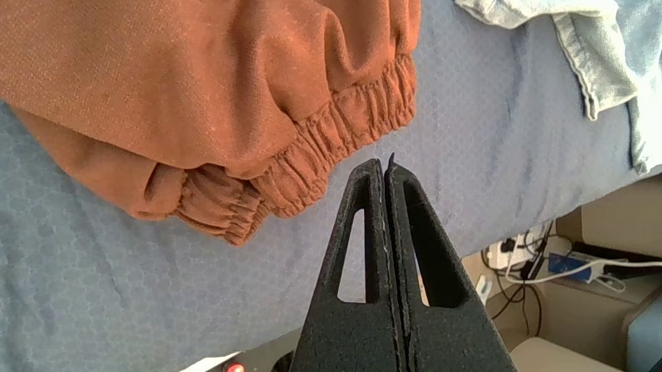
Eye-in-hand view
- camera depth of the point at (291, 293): 27.4 cm
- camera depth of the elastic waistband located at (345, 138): 22.0 cm
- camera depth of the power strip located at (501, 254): 121.0 cm
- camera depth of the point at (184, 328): 24.1 cm
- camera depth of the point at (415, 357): 7.7 cm
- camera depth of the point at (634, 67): 41.6 cm
